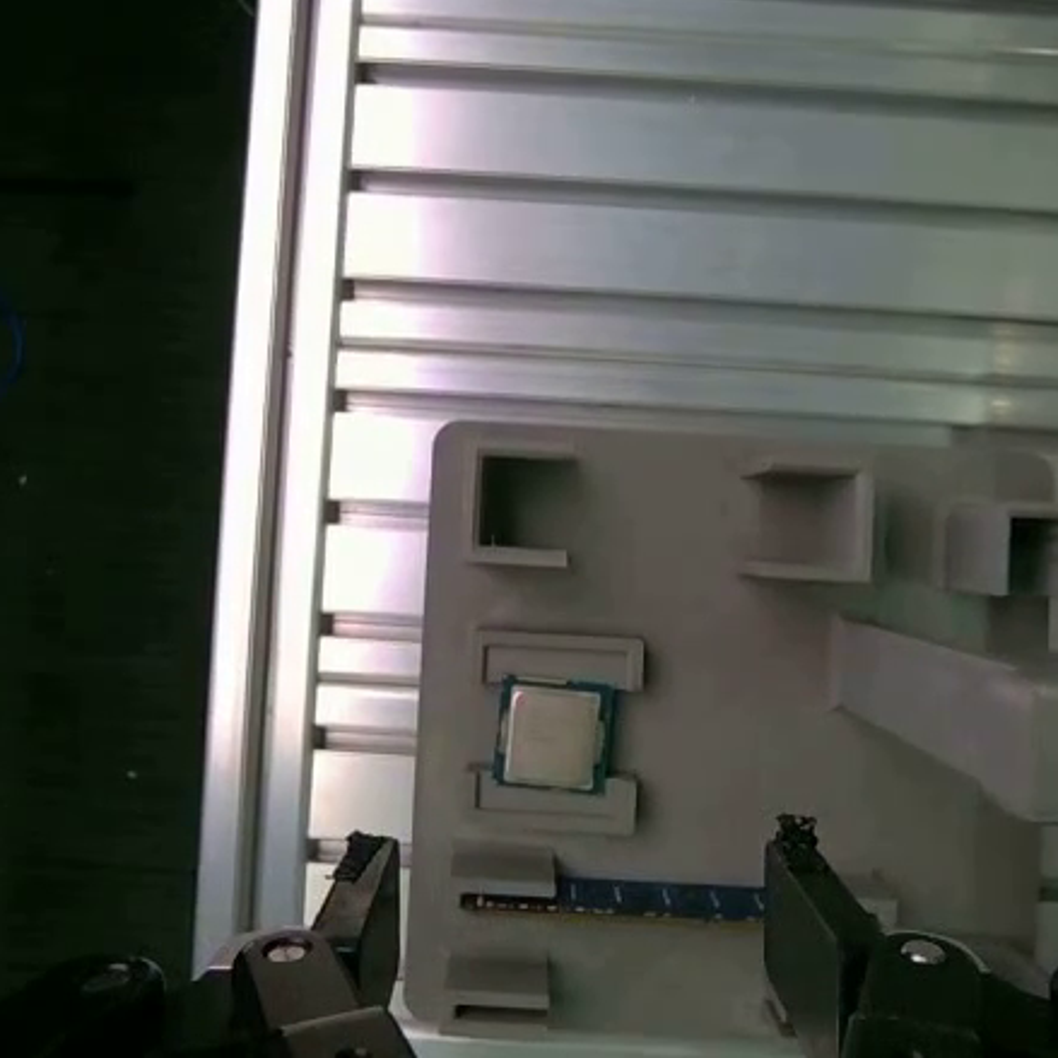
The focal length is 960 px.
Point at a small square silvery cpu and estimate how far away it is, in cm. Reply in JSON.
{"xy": [557, 721], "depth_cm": 31.6}
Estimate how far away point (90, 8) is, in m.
1.225
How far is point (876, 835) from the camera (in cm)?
32.9
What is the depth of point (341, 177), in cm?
34.3
